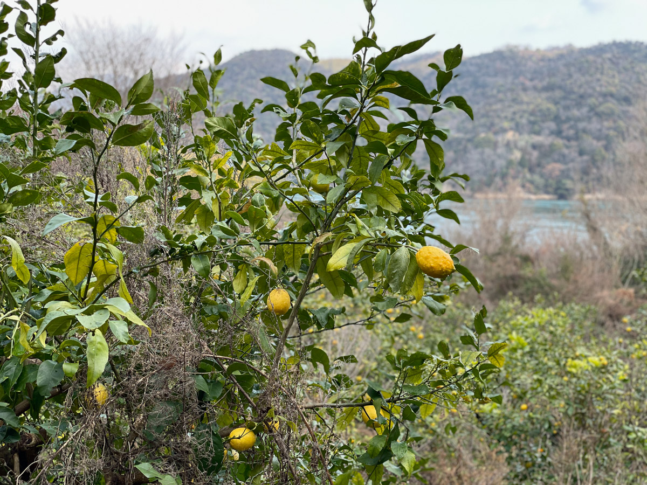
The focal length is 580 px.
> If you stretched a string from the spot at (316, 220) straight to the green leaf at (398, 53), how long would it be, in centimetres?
Around 45.4 centimetres.
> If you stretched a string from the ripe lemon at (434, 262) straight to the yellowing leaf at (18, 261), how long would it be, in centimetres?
Around 83.4 centimetres.
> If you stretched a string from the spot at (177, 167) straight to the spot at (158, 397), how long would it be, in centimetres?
Around 66.8 centimetres.
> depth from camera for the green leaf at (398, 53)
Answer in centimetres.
I'd estimate 112.2 centimetres.
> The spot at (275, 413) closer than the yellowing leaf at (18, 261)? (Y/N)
N
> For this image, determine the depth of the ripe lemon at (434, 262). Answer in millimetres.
I'd estimate 1180 millimetres.
